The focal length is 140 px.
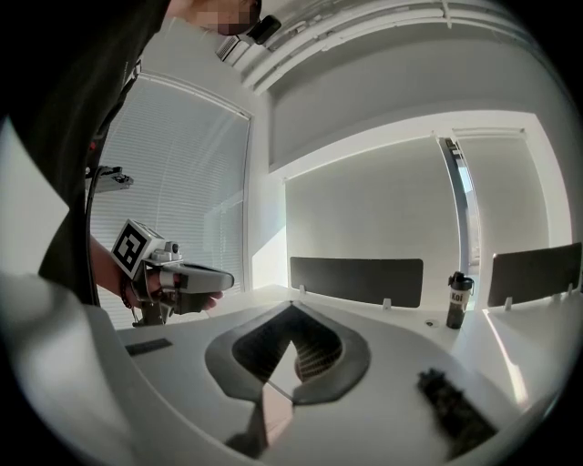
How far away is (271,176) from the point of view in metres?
1.189

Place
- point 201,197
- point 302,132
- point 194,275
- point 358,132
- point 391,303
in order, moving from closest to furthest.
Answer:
1. point 194,275
2. point 391,303
3. point 358,132
4. point 201,197
5. point 302,132

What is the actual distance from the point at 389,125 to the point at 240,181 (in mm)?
1056

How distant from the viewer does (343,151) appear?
83.8 centimetres

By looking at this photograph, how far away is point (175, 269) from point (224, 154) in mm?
1043

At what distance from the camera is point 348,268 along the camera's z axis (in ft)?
2.326

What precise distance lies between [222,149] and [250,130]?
0.359m

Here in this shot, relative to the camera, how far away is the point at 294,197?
3.873 ft

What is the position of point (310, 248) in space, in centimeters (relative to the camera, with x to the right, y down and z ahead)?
(12.8, 12.4, 108.3)

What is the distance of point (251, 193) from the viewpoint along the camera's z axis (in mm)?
1050

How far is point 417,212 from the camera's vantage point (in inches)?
24.29

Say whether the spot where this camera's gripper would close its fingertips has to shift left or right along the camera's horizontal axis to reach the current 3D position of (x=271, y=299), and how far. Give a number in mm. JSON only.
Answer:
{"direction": "left", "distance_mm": 141}

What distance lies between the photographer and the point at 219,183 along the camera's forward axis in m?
0.873

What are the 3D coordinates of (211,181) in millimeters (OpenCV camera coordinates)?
(-566, -357, 832)

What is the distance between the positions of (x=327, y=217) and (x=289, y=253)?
47.5cm

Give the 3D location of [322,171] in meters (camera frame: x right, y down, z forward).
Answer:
(0.218, -0.484, 1.009)

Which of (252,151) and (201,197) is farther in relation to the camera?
(252,151)

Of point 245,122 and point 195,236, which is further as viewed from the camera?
point 245,122

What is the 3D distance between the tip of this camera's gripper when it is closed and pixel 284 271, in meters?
1.204

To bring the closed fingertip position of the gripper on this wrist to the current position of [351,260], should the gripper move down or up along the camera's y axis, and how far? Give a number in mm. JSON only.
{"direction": "down", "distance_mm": 94}

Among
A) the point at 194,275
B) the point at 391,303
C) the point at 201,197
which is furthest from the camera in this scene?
the point at 201,197

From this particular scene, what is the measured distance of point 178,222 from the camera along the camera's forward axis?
0.688 m

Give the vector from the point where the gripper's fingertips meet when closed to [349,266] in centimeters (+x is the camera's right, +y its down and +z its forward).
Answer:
(30.7, 12.6, 60.0)

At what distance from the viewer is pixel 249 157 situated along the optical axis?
1015 millimetres

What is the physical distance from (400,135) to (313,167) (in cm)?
65.8

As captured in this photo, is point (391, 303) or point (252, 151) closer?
point (391, 303)

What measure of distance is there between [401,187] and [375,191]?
15.6 cm
